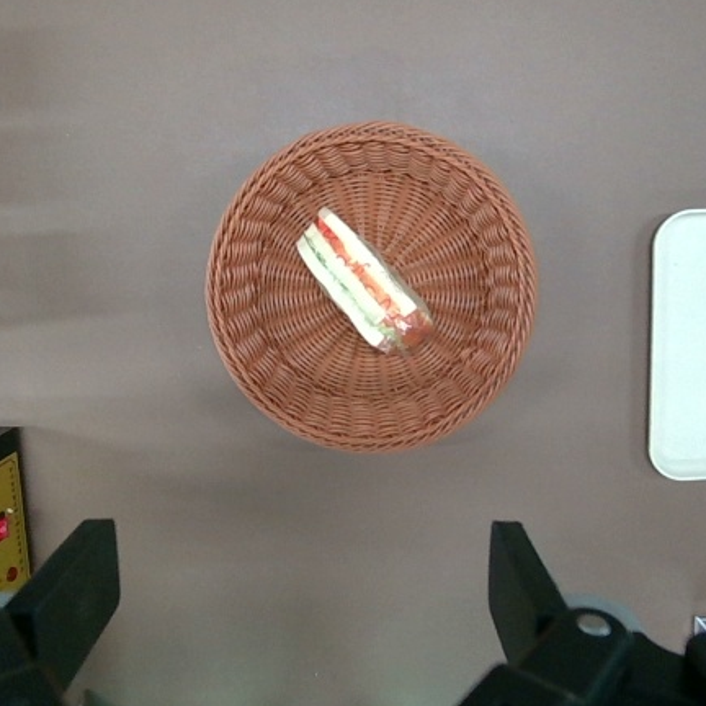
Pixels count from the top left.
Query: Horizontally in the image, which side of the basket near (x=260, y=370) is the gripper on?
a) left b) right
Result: b)
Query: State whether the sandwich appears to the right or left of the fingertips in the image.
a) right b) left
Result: a)
